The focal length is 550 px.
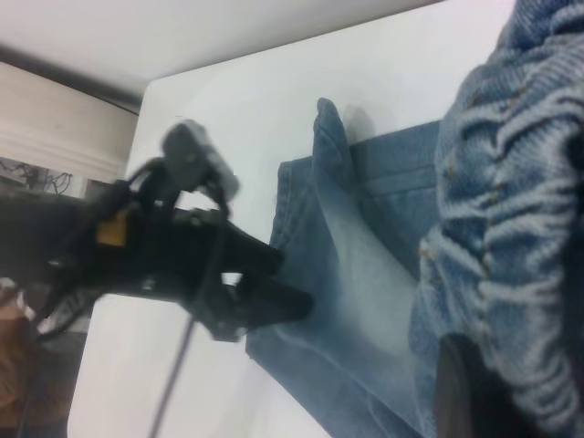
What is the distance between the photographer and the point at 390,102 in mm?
435

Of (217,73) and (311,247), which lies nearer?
(311,247)

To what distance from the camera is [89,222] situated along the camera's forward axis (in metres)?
0.30

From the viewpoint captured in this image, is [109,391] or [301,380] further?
[109,391]

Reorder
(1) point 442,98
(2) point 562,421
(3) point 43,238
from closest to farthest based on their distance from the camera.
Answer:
(2) point 562,421 < (3) point 43,238 < (1) point 442,98

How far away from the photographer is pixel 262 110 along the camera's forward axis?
1.948 feet

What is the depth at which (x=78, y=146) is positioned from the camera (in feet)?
3.07

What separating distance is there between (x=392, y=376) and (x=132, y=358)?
19.68 inches

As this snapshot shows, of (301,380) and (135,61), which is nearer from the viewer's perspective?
(301,380)

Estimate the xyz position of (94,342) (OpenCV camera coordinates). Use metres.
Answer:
(-0.308, 0.190, 0.895)

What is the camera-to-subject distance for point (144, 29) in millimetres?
679

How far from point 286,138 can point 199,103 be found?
0.23m

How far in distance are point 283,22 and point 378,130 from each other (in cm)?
20.8

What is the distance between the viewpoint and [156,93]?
2.869 feet

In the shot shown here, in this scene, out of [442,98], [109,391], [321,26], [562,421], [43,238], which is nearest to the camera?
[562,421]

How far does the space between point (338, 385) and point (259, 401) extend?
125 millimetres

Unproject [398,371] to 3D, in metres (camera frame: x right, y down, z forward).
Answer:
(0.067, 0.089, 0.337)

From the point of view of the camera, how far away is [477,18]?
1.247 feet

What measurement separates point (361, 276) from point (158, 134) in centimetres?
55.1

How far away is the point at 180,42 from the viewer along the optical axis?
69.7 cm

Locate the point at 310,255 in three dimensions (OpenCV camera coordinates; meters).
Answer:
(0.019, 0.026, 0.447)

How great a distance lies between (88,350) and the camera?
91.4 cm

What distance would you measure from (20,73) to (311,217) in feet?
2.12
